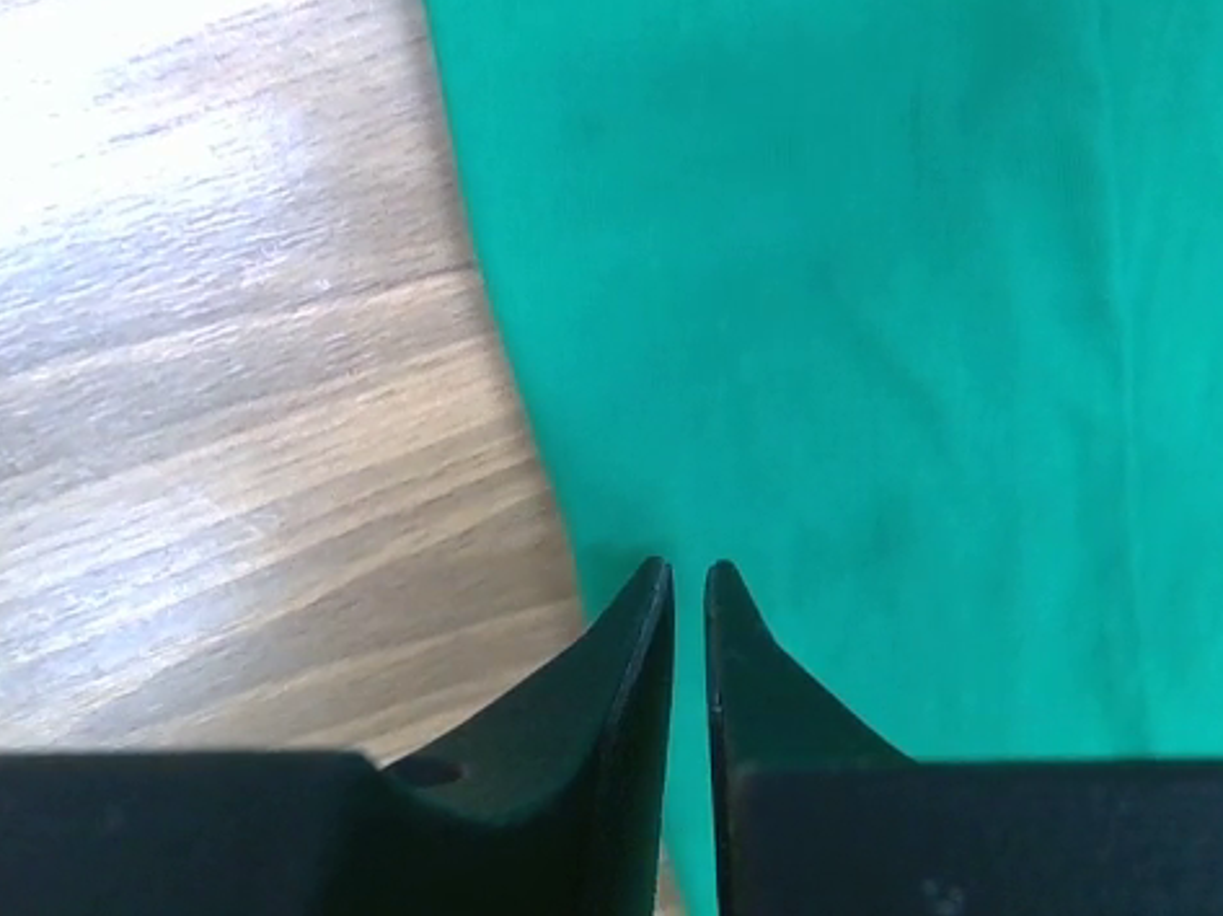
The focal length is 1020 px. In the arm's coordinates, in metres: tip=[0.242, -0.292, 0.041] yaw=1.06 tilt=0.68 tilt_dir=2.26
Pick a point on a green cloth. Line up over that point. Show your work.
Green cloth: at (1012, 226)
Going straight down, the gripper lands at: (655, 542)
Offset right in the image ~ 0.062 m
Offset up in the image ~ 0.051 m
Image right, in the arm's axes = (cos(yaw), sin(yaw)) = (cos(1.06), sin(1.06)) = (0.489, 0.872)
Image up, in the arm's axes = (-sin(yaw), cos(yaw)) = (-0.872, 0.489)
Move = offset right * image right + offset up * image up = 0.062 * (0.489, 0.872) + 0.051 * (-0.872, 0.489) = (-0.014, 0.079) m
Goal = tip + move = (0.242, -0.292) + (-0.014, 0.079) = (0.228, -0.213) m
Length of the move = sqrt((-0.014)**2 + 0.079**2) = 0.080 m
Lined up before moving (within 0.02 m)? 0.080 >= 0.02, so no
